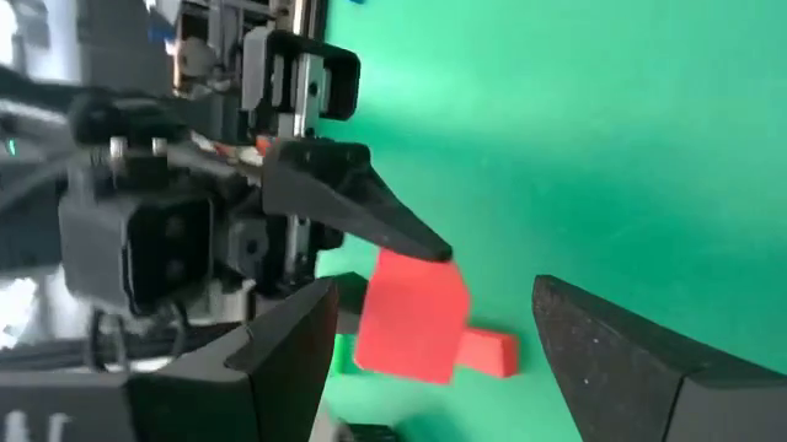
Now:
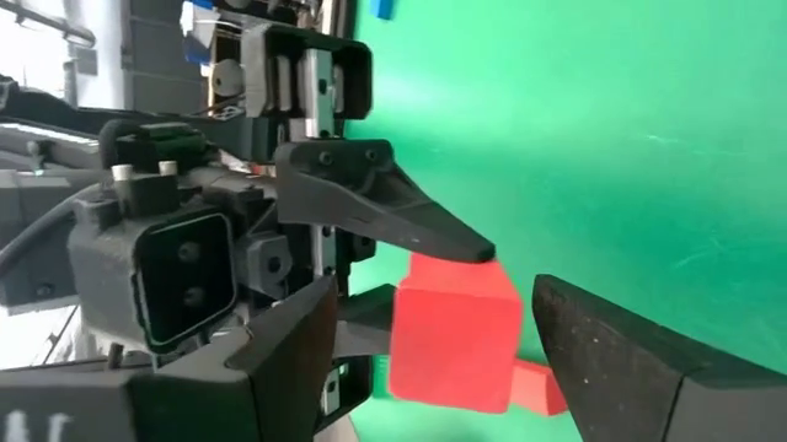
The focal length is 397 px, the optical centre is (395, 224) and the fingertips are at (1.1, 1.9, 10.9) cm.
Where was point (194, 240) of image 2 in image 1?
[181, 218]
